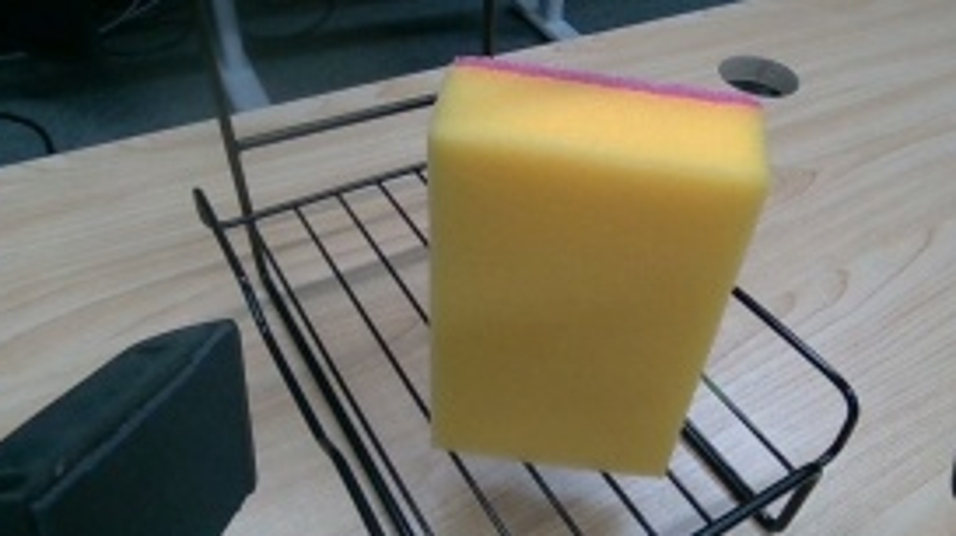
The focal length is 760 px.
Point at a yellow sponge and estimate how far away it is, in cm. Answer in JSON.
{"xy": [600, 173], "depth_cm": 15.0}
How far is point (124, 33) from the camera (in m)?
1.693
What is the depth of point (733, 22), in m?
0.516
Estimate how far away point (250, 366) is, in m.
0.285
